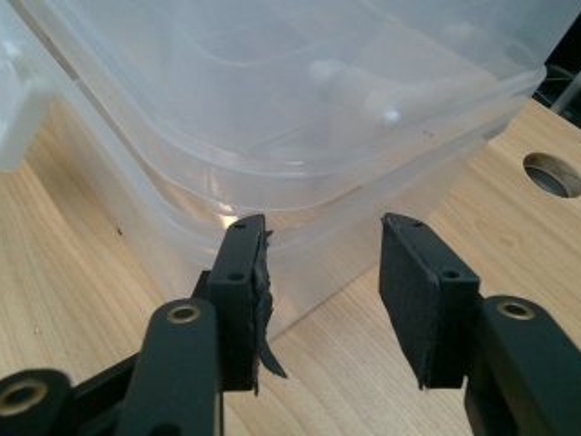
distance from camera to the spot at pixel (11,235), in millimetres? About 213 mm from the camera.
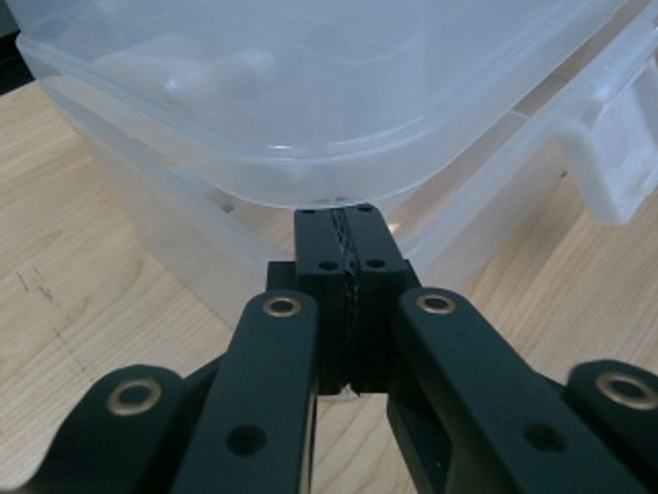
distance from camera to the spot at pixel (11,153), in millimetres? About 310 mm from the camera.
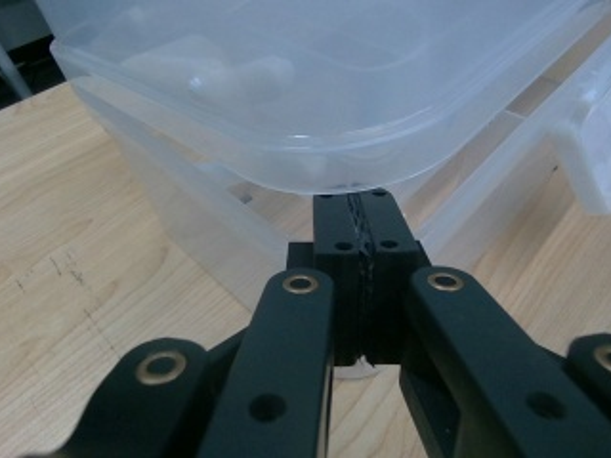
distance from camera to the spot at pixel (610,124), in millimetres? About 190 mm from the camera.
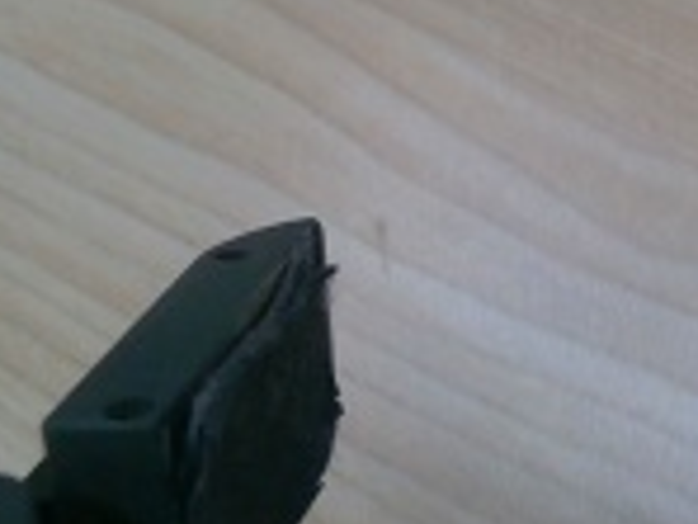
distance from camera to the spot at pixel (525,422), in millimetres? About 142 mm from the camera.
